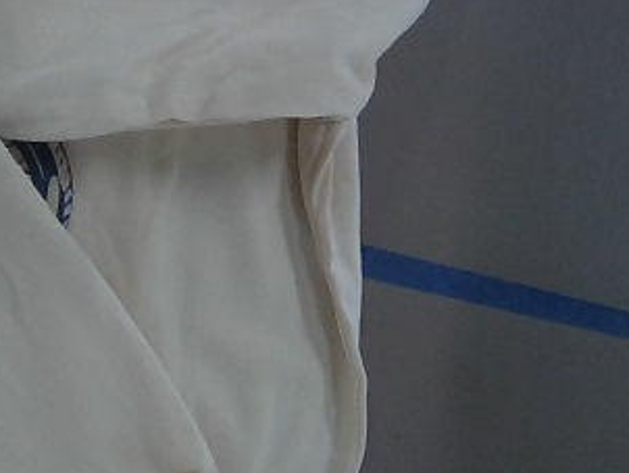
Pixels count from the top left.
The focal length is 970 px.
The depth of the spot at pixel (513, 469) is 33.3 cm.
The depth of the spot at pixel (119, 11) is 23.9 cm.
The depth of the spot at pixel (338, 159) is 27.6 cm.
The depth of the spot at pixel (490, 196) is 32.4 cm.
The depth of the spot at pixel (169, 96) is 23.6 cm.
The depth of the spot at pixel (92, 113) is 22.9 cm.
